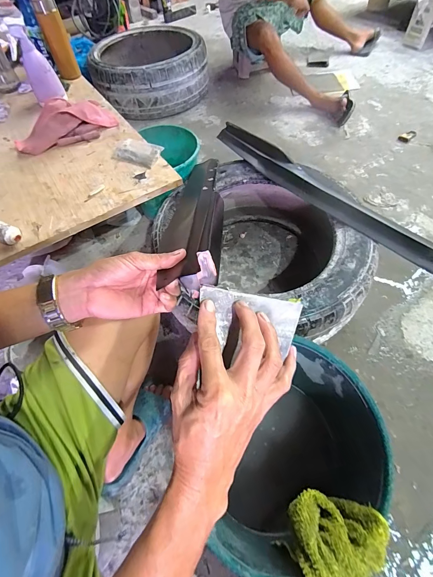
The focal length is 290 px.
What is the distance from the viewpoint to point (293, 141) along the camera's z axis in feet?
4.31

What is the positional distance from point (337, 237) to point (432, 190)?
0.66 m

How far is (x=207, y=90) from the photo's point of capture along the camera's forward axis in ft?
5.05

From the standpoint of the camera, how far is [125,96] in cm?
137.0

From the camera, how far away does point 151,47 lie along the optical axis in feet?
5.24

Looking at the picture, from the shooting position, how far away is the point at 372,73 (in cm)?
156.6

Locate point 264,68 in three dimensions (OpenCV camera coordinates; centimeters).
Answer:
(28.2, -130.7, 162.2)

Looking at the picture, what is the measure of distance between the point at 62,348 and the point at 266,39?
1.58 meters

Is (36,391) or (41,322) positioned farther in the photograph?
(36,391)

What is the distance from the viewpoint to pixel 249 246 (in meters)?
1.02

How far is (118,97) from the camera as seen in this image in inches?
54.65

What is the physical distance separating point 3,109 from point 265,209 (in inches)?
34.82

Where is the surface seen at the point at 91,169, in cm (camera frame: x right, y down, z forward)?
(-30.5, -29.2, 68.4)

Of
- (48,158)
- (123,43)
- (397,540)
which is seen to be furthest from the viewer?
(123,43)

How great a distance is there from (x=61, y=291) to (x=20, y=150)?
63.1 cm

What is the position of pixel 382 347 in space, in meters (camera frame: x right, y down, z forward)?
(0.448, 0.156, 0.812)

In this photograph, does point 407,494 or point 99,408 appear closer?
point 99,408

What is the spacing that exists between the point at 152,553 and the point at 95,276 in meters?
0.24

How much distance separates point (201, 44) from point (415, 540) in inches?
77.13

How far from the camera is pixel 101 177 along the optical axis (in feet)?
2.19

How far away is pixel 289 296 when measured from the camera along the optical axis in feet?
2.21

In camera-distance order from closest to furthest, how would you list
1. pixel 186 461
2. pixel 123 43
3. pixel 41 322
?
pixel 186 461 → pixel 41 322 → pixel 123 43

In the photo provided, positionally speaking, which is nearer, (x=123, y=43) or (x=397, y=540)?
(x=397, y=540)
